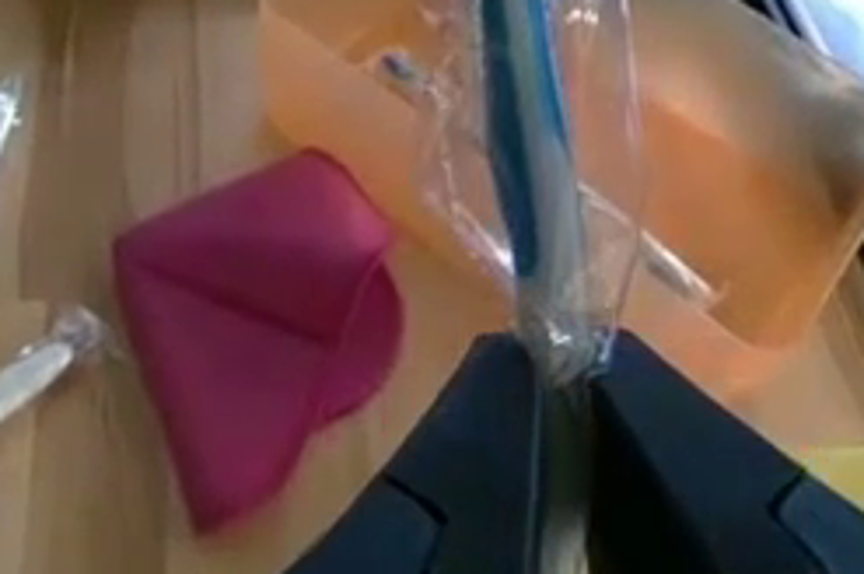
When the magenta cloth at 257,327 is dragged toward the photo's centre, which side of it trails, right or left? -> left
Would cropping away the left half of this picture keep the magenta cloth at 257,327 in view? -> no
